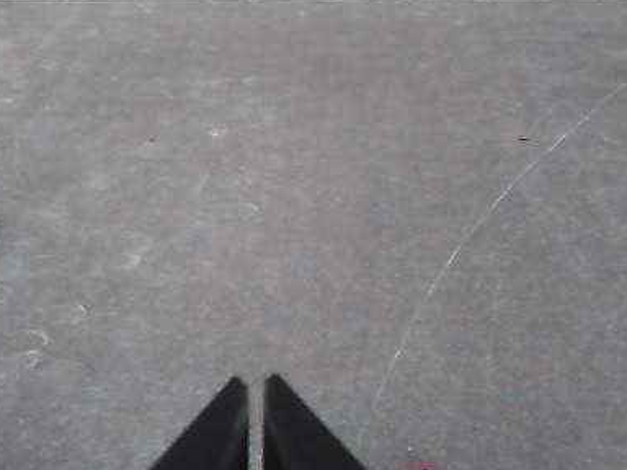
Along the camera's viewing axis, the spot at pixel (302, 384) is 28 centimetres out.
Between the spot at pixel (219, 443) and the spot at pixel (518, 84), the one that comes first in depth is the spot at pixel (219, 443).
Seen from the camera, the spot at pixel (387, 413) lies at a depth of 27 centimetres.
